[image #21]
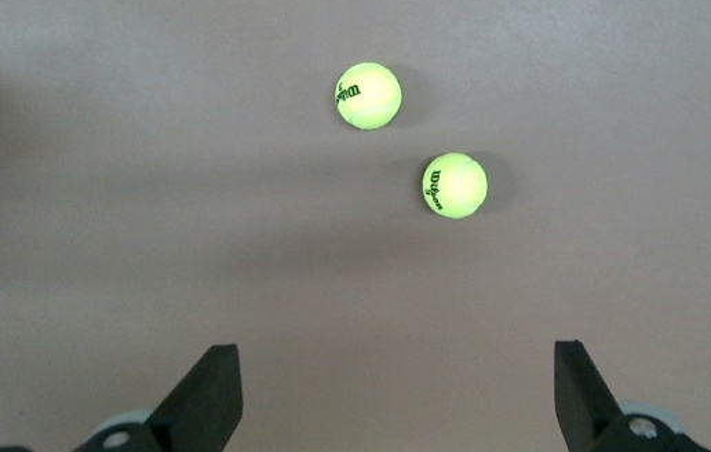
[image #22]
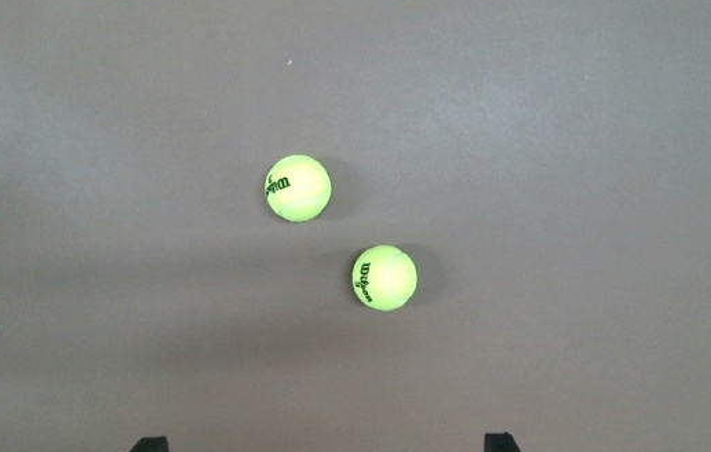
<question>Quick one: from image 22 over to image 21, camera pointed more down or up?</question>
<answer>down</answer>
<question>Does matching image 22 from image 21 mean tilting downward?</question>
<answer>no</answer>
